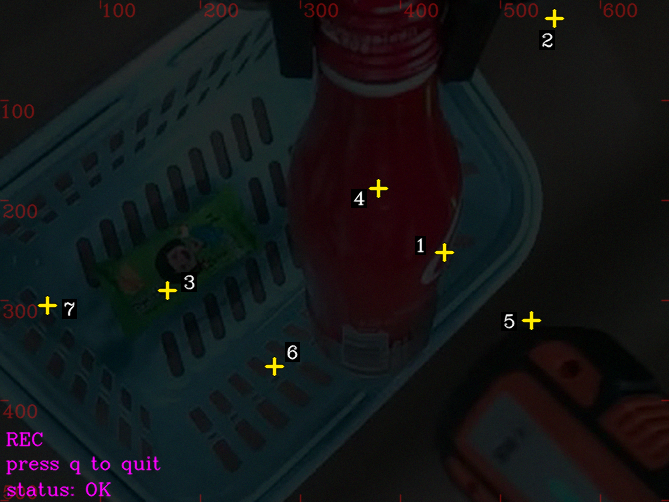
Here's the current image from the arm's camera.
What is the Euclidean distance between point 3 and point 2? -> Best guess: 445 mm.
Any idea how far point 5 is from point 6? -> 292 mm or so.
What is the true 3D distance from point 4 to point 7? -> Roughly 381 mm.
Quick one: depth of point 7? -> It's about 482 mm away.
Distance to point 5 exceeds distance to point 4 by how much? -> Around 494 mm deeper.
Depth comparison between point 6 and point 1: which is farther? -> Point 6 sits farther back.
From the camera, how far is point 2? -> Close to 664 mm.
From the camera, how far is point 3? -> Its depth is about 502 mm.
